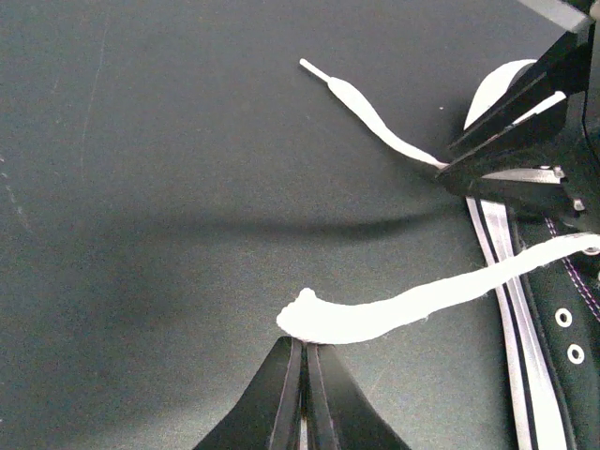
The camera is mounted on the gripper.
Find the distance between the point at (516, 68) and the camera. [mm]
211 mm.
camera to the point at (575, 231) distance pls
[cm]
19.0 cm.
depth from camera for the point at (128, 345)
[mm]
137 mm.
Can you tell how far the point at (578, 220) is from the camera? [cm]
15.6 cm.
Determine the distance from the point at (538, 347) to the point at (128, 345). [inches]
7.5 in.
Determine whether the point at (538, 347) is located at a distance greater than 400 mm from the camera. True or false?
False.
